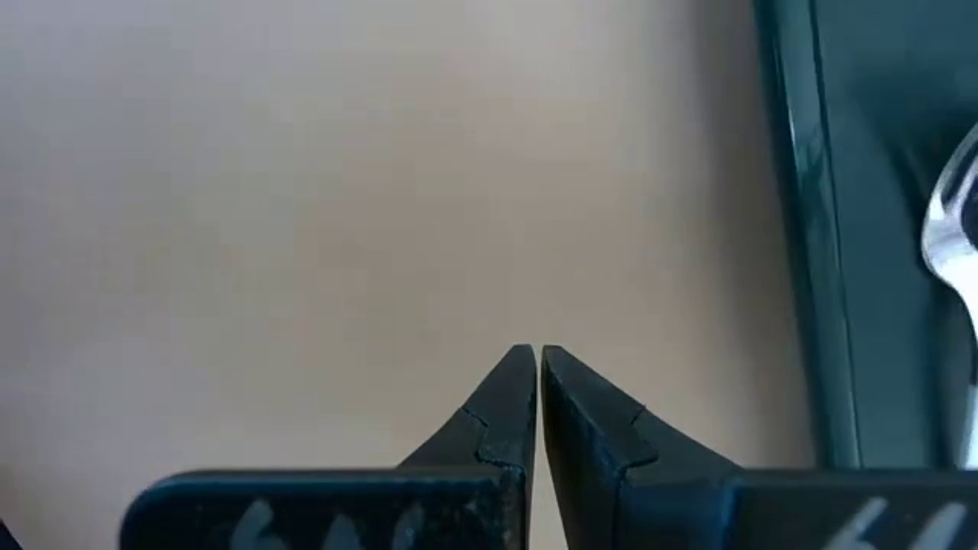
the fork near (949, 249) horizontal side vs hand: right
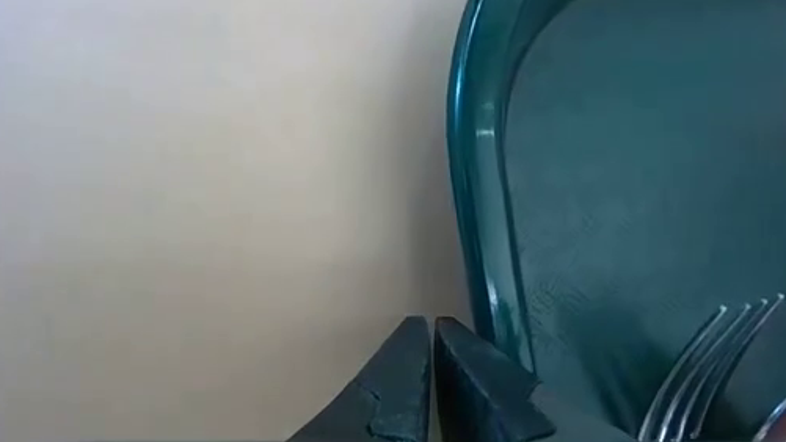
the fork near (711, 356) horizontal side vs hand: right
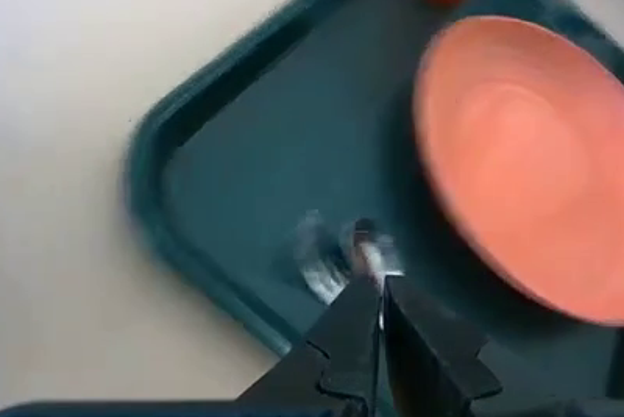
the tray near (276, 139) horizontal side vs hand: left
